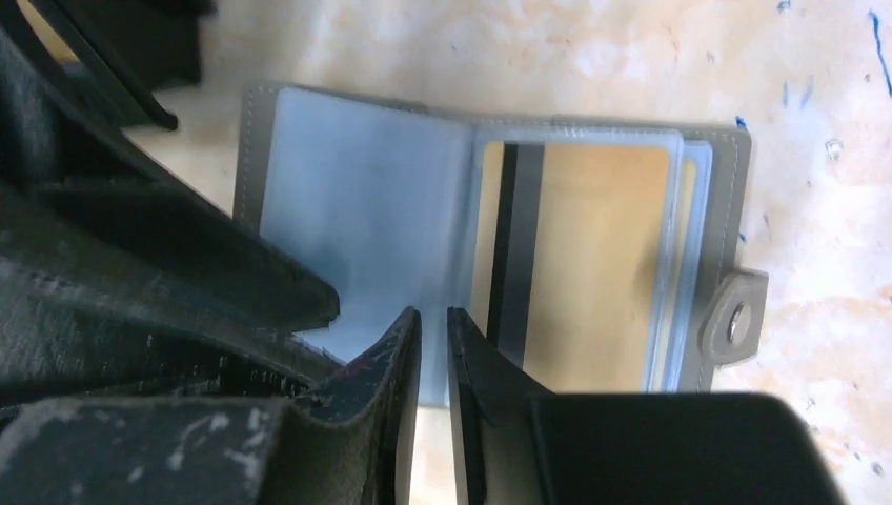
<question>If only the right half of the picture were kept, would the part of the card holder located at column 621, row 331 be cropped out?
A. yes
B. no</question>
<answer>B.</answer>
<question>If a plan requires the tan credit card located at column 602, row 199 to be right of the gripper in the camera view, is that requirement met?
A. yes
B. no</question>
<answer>A.</answer>
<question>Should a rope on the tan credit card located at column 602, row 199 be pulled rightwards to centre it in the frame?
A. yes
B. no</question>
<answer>B.</answer>
